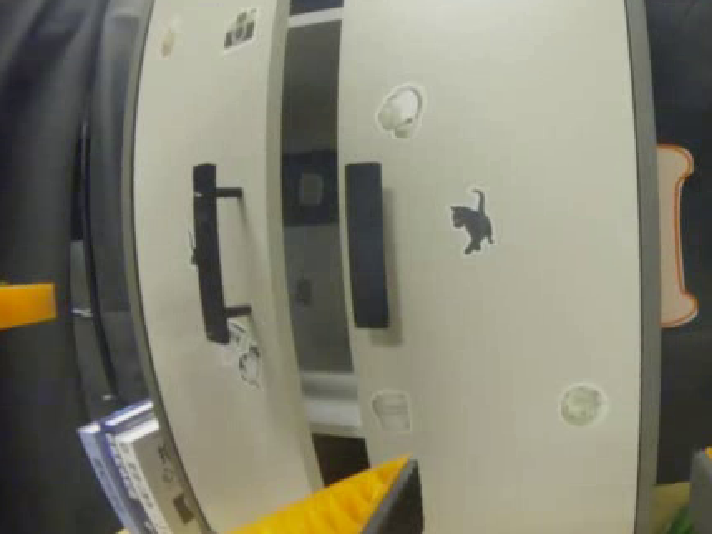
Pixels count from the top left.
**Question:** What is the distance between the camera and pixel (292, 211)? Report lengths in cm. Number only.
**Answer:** 78.2

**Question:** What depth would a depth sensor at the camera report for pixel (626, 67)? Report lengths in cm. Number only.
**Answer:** 36.6

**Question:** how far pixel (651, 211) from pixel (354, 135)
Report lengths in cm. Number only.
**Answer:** 26.2

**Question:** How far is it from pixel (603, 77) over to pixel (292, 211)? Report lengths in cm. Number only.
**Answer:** 50.8

